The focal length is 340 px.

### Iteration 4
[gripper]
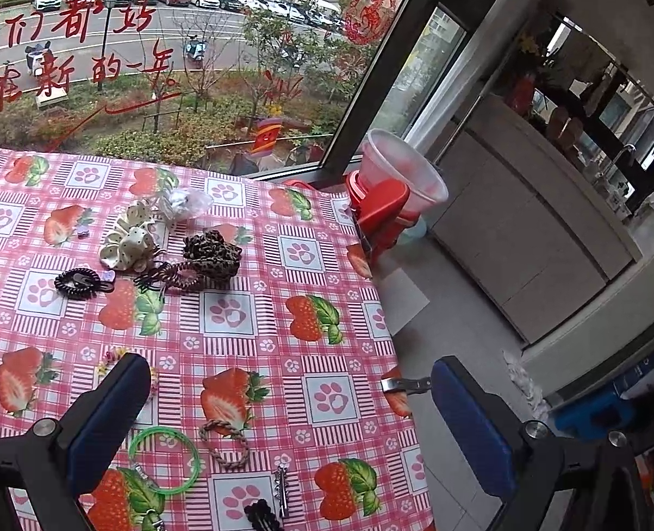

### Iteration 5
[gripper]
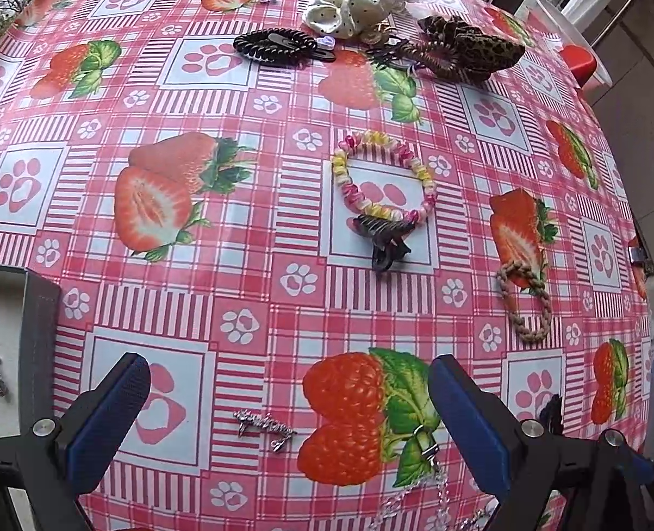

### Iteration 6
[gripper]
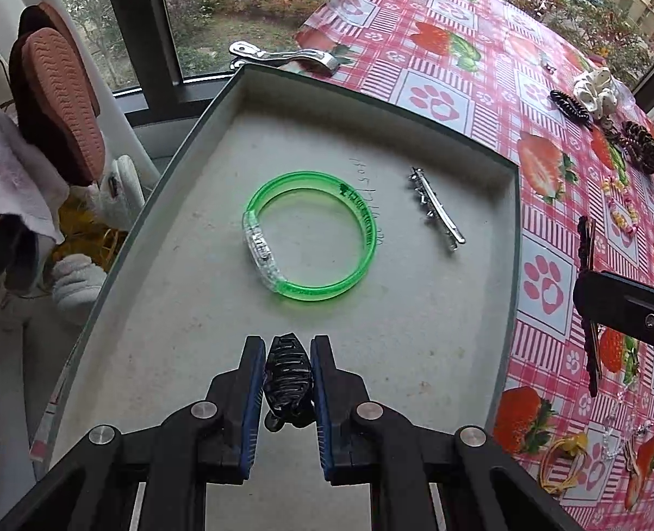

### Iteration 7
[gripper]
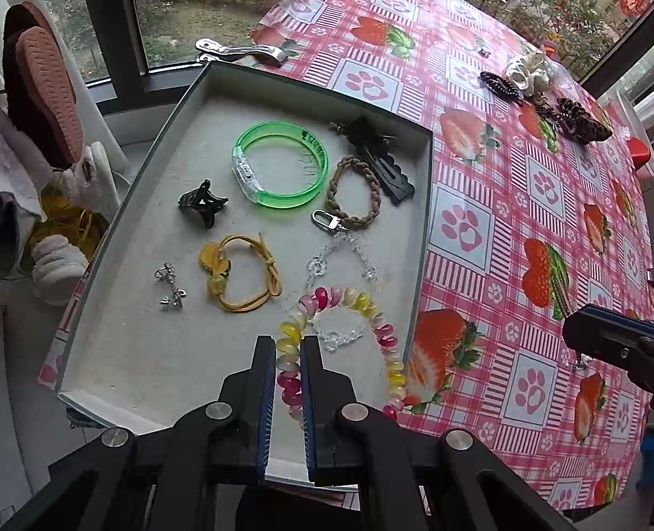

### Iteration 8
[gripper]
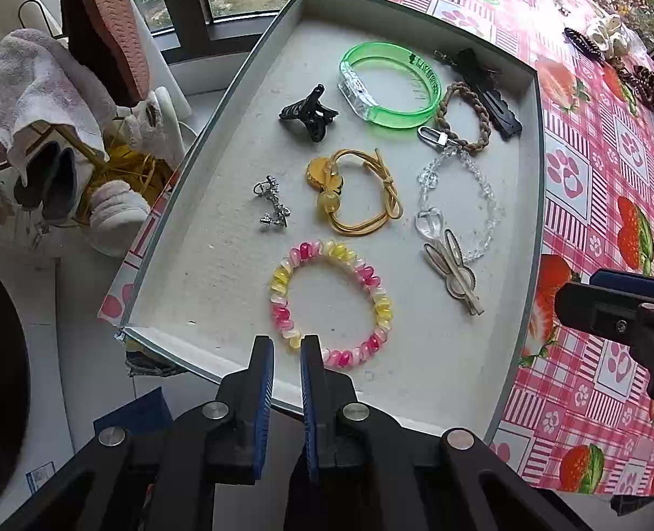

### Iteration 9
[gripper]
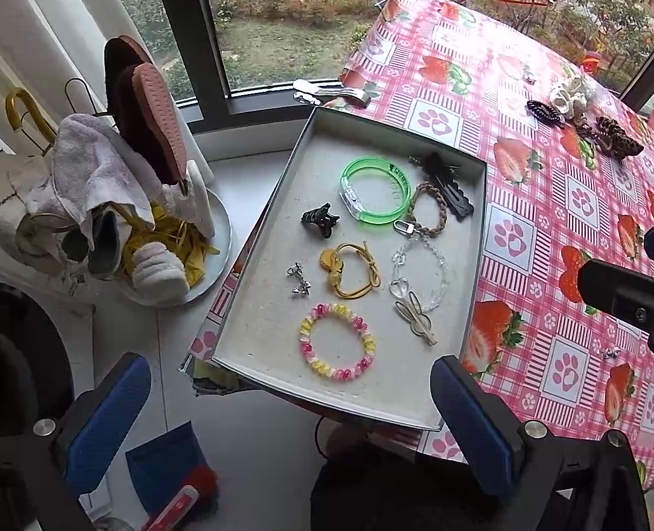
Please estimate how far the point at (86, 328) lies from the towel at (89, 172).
0.576 m

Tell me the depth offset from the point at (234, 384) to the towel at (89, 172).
0.066 m

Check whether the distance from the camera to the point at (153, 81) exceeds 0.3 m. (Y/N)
Y

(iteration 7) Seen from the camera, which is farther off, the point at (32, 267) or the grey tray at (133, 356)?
the point at (32, 267)

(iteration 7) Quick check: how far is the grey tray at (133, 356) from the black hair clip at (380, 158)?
0.253 m

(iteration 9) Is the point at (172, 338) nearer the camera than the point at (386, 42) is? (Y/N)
N

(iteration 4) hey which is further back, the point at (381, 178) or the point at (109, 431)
the point at (381, 178)

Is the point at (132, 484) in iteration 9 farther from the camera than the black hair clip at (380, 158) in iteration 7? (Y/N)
Y

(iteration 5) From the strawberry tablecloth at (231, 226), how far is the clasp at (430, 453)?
0.174 m

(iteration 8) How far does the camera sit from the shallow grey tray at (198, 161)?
0.170 m

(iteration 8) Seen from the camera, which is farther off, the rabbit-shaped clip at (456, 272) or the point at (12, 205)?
the point at (12, 205)

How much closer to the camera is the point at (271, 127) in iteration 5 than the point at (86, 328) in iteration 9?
0.540 m

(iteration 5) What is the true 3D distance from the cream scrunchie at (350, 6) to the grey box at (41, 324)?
0.326 m

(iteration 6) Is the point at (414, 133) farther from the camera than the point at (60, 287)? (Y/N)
N

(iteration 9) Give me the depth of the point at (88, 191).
0.357 m

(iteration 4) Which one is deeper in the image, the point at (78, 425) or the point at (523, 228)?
the point at (523, 228)

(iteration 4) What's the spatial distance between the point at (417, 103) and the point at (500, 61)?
0.535 m

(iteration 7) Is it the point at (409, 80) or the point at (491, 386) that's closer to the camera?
the point at (491, 386)

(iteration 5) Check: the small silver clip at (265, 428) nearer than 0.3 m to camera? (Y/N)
Y

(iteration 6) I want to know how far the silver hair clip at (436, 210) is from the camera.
0.208 m

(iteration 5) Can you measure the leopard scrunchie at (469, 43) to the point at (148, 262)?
0.302 m

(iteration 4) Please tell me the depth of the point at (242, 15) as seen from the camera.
0.631 m

